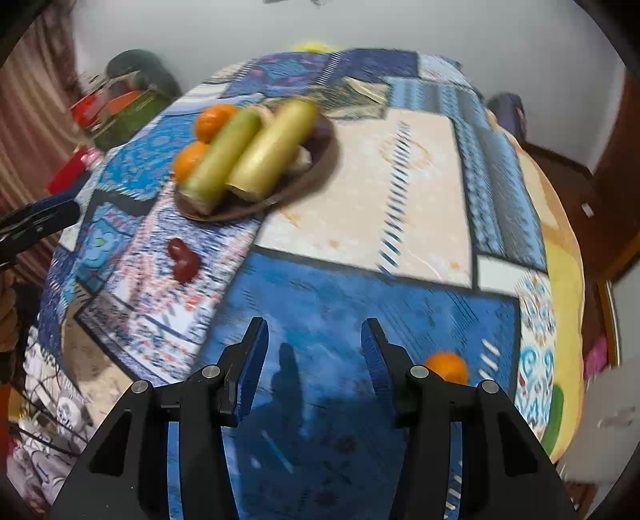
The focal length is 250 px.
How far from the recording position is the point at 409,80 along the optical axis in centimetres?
34.5

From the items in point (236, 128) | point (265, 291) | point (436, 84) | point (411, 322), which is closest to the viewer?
point (411, 322)

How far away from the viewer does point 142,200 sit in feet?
0.900

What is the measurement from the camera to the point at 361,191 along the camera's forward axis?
206 mm

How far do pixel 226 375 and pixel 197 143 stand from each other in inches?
9.43

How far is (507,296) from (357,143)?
0.209m

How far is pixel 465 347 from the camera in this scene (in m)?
0.129

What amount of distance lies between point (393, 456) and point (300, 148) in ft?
0.786

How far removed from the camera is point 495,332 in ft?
0.417

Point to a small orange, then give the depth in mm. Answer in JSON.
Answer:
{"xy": [446, 366], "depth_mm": 104}

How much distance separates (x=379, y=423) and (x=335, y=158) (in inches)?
9.14

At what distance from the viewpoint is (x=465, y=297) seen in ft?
0.472

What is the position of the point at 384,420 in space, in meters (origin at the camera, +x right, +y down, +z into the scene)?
(0.041, 0.088, 0.116)

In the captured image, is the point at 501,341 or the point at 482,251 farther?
the point at 482,251

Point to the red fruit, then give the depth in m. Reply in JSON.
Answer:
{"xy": [184, 258], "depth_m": 0.182}

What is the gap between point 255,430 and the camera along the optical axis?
11.9 centimetres

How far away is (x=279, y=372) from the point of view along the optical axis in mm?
139

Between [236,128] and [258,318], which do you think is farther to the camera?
[236,128]

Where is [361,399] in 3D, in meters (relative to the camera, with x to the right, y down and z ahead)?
(0.028, 0.078, 0.126)
